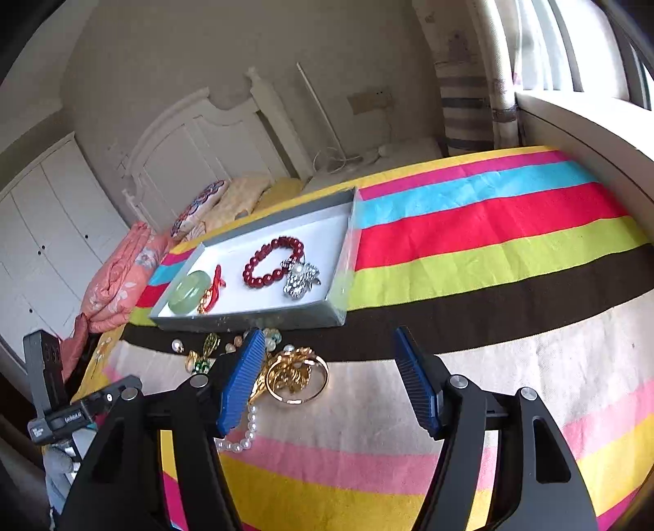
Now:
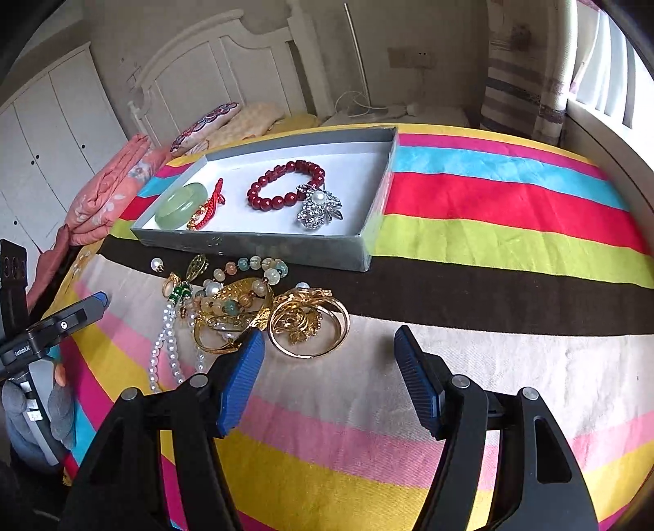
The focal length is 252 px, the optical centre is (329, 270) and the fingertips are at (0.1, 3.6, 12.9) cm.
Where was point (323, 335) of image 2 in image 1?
[314, 382]
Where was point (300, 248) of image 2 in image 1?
[289, 316]
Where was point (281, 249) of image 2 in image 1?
[275, 319]
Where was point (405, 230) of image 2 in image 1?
[373, 282]
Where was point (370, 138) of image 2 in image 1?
[336, 203]
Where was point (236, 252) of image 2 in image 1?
[240, 328]
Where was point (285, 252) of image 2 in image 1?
[278, 322]
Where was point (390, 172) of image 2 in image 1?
[353, 232]
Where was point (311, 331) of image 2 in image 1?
[304, 381]
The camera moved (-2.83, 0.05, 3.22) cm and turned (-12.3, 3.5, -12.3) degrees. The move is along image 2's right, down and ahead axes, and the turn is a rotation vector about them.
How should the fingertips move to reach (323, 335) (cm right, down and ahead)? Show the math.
Same point in image 1: (314, 382)
Lens distortion: small
With the camera's turn undone = (314, 382) rotated by (12.3, -3.5, 12.3) degrees = (283, 316)
Shift in x = 283 - 323 = -40 px
Pixels from centre = 283 - 329 = -46 px
Depth = (focal length * move right - pixels from centre * move ahead) / shift = (252 * (-2.83) - (-46) * 3.22) / (-40) = (-713.16 - (-148.12)) / (-40) = -565.04 / (-40) = 14.1 cm
Right of the camera = (x - centre x) * depth / focal length = (323 - 329) * 14.1 / 252 = -0.3 cm
Down from the camera = (y - centre y) * depth / focal length = (335 - 270) * 14.1 / 252 = 3.6 cm
Offset = (right, down, depth) - fingertips = (-0.3, 3.6, 14.1) - (0.1, 3.6, 12.9) = (-0.4, 0.0, 1.2) cm
Between the fingers? maybe
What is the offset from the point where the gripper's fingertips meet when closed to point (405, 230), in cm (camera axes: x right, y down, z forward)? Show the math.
Same point in image 1: (373, 282)
Lens distortion: small
With the camera's turn undone = (373, 282) rotated by (12.3, -3.5, 12.3) degrees = (360, 236)
Shift in x = 360 - 405 = -45 px
Pixels from centre = 360 - 329 = 31 px
Depth = (focal length * move right - pixels from centre * move ahead) / shift = (252 * (-2.83) - 31 * 3.22) / (-45) = (-713.16 - 99.82) / (-45) = -812.98 / (-45) = 18.1 cm
Right of the camera ≈ 5.7 cm
Down from the camera ≈ -2.9 cm
Offset = (right, down, depth) - fingertips = (5.7, -2.9, 18.1) - (0.1, 3.6, 12.9) = (5.6, -6.5, 5.2) cm
Between the fingers? no
